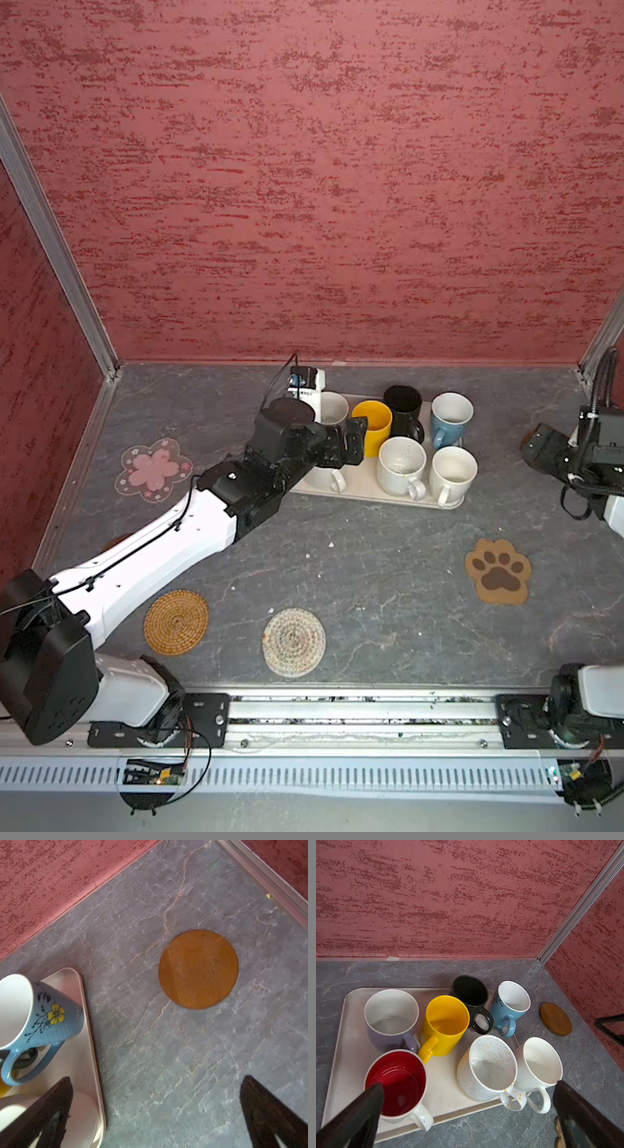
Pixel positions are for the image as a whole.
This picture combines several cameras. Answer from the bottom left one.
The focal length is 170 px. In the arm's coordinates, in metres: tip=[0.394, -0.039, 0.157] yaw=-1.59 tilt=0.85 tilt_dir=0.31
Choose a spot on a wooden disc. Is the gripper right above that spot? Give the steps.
Wooden disc: pixel (198, 969)
Spot straight below the gripper: (190, 1067)
Error right in the picture ~ 0.021 m
Error up in the picture ~ 0.119 m
Picture right, in the arm's axes = (cos(yaw), sin(yaw)) = (cos(-1.59), sin(-1.59)) = (-0.019, -1.000)
Picture up, in the arm's axes = (-sin(yaw), cos(yaw)) = (1.000, -0.019)
Move = error right * picture right + error up * picture up = 0.021 * (-0.019, -1.000) + 0.119 * (1.000, -0.019) = (0.119, -0.023) m
New position = tip + move = (0.394, -0.039) + (0.119, -0.023) = (0.513, -0.062) m
Distance to move = sqrt(0.119**2 + (-0.023)**2) = 0.121 m
Lined up (within 0.02 m)? 0.121 >= 0.02, so no
